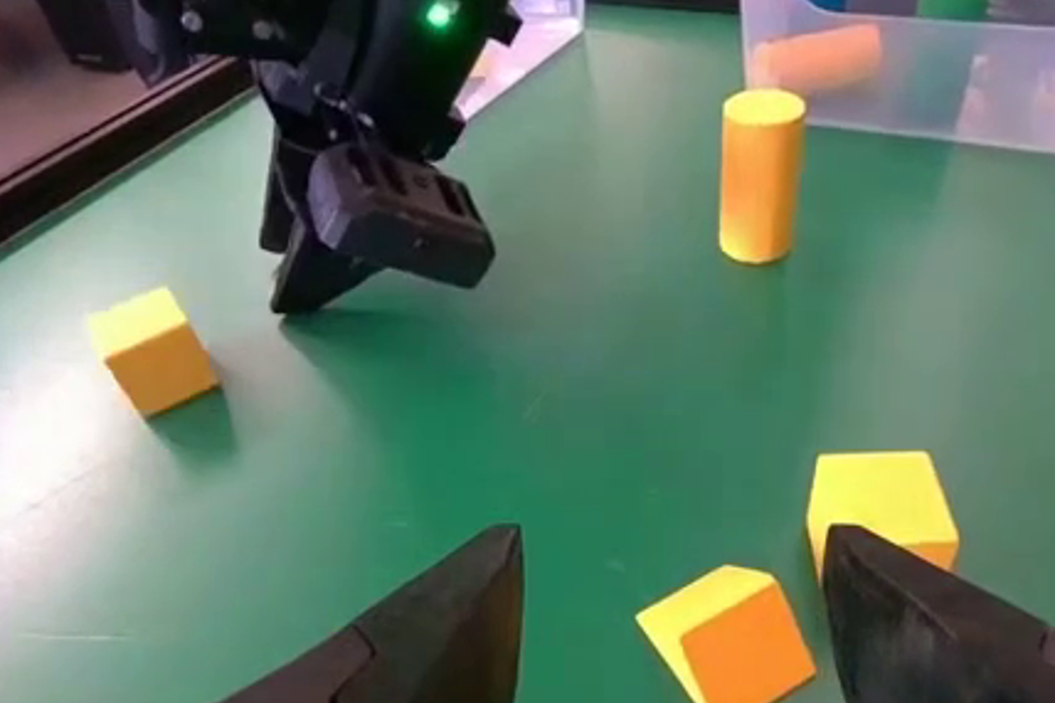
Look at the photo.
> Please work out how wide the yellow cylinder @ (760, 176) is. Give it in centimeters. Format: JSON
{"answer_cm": 3}
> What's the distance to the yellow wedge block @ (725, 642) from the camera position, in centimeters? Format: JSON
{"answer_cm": 19}
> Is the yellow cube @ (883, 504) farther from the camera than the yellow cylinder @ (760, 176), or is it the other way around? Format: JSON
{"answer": "yellow cylinder"}
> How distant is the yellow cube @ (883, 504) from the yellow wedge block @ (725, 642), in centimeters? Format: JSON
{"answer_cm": 5}
